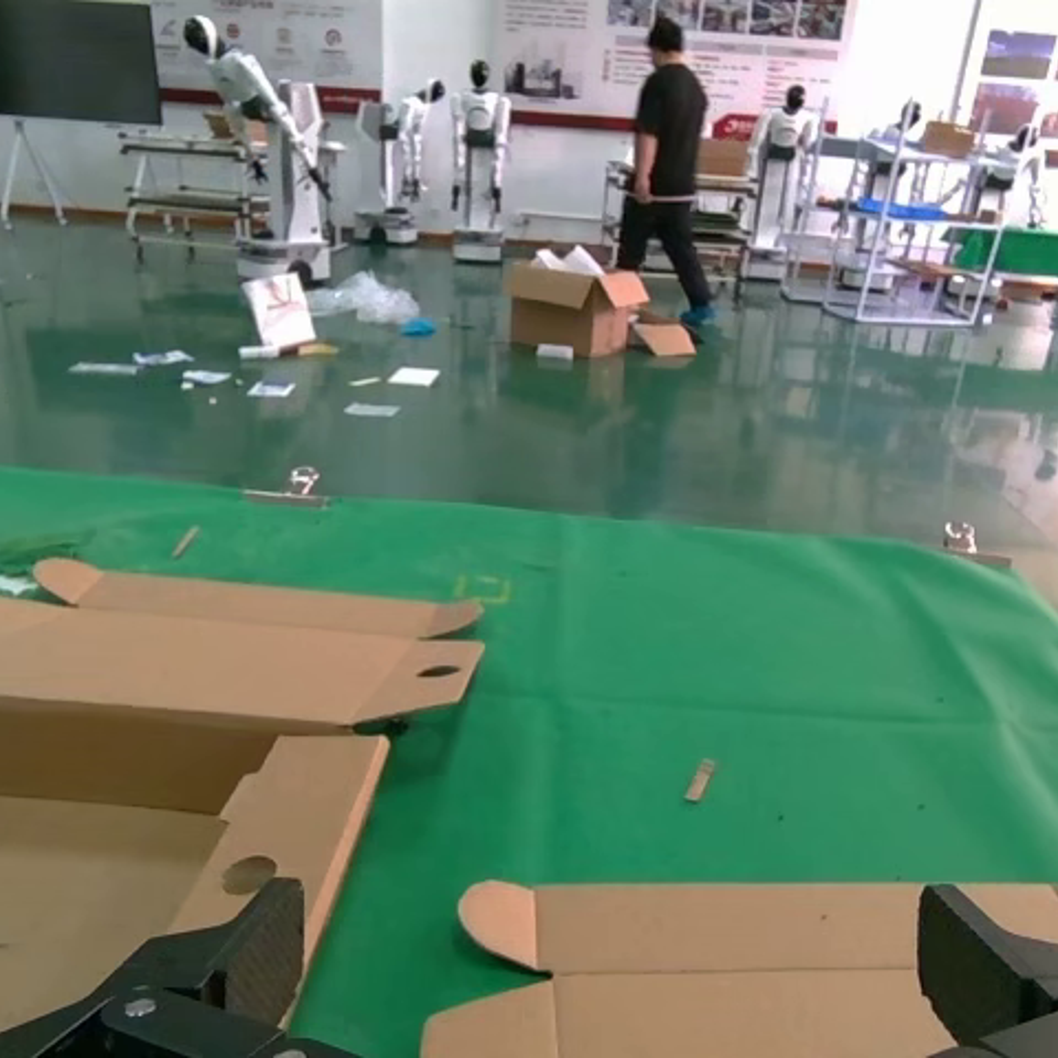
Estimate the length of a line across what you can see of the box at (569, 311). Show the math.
Actual size ≈ 57.8 cm
Edges: (512, 306), (628, 318)
Apparent size = √((628 − 512)² + (318 − 306)²) = 117 px
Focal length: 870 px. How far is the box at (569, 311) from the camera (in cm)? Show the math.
Depth = focal length × actual size ÷ apparent size = 870 × 57.8 ÷ 117 = 429.8 cm
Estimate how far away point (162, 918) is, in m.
0.354
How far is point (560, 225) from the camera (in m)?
6.112
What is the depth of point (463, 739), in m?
0.481
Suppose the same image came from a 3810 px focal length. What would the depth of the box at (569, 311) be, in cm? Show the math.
Depth = focal length × actual size ÷ apparent size = 3810 × 57.8 ÷ 117 = 1882.2 cm
